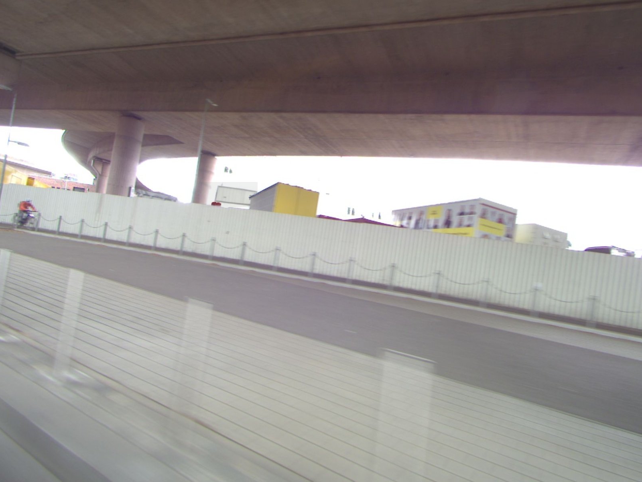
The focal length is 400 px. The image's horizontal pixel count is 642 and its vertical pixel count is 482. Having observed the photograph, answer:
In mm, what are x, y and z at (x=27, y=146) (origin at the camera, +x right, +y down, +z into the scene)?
(-14744, -4574, 20877)

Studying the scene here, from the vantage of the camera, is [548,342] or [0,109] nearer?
[548,342]

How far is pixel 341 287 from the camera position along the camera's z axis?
13651 millimetres

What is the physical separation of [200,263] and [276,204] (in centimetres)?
729

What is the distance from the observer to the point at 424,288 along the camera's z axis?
1677cm

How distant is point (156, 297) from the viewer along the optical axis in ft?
26.9

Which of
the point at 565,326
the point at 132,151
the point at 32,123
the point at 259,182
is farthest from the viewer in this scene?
the point at 259,182

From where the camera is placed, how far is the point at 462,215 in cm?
1832

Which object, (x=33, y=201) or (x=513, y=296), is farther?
(x=33, y=201)

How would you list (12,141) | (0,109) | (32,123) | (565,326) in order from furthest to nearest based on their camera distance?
(32,123) → (0,109) → (12,141) → (565,326)

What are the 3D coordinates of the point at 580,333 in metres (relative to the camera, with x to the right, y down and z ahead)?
(7.10, 2.44, 10.42)

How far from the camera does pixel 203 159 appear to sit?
136 feet

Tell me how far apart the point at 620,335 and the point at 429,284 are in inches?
283

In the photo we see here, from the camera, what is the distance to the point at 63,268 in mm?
10392

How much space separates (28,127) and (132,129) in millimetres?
24816

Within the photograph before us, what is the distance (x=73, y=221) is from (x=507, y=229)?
2453cm

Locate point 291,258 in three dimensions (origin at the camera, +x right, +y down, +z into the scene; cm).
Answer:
(-137, 82, 1901)

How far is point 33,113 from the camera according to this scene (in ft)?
135

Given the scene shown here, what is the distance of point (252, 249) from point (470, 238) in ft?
33.6

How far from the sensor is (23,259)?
11363mm

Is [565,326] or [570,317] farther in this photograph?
[570,317]

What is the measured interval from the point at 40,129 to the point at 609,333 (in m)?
57.2

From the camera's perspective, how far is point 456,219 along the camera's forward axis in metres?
18.6
